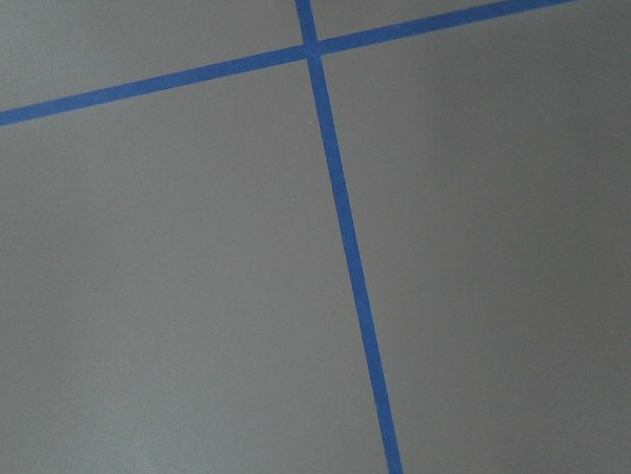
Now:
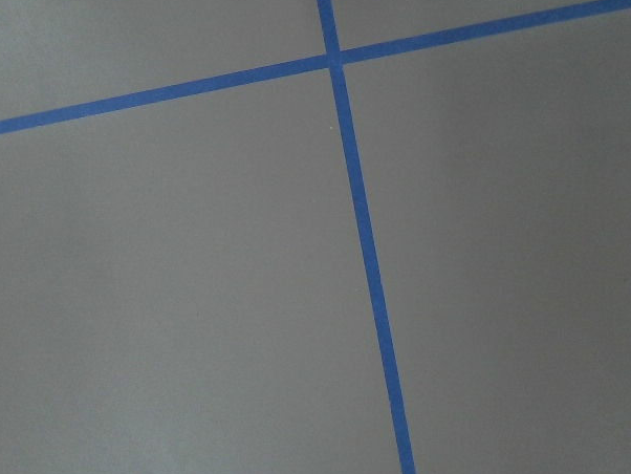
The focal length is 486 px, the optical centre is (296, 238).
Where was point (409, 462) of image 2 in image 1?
[396, 467]
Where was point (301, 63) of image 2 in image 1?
[277, 54]
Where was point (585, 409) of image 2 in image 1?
[577, 409]
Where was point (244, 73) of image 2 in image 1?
[218, 66]
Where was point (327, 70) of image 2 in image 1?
[304, 62]
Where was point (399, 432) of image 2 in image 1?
[386, 436]
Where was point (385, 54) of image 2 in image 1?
[365, 43]
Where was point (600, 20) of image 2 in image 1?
[590, 4]
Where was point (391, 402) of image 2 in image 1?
[377, 405]
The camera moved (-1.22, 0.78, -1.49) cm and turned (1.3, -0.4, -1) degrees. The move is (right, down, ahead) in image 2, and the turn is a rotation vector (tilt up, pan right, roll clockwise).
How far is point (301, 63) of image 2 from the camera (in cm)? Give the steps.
Same point in image 1: (277, 54)
Lens distortion: small
With the camera's turn undone = (277, 54) rotated by (-1.3, 0.4, 1) degrees = (284, 66)
Parallax in x = 284 - 301 = -17 px
Pixels from centre = 284 - 296 = -12 px
Depth = (focal length * move right - pixels from centre * move ahead) / parallax = (486 * (-1.22) - (-12) * (-1.49)) / (-17) = (-592.92 - 17.88) / (-17) = -610.8 / (-17) = 35.9 cm
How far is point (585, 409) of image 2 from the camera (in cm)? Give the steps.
Same point in image 1: (577, 409)
Lens distortion: small
With the camera's turn undone = (577, 409) rotated by (-1.3, 0.4, 1) degrees = (581, 427)
Parallax in y = 427 - 409 = 18 px
Pixels from centre = 427 - 238 = 189 px
Depth = (focal length * move down - pixels from centre * move ahead) / parallax = (486 * 0.78 - 189 * (-1.49)) / 18 = (379.08 - (-281.61)) / 18 = 660.69 / 18 = 36.7 cm
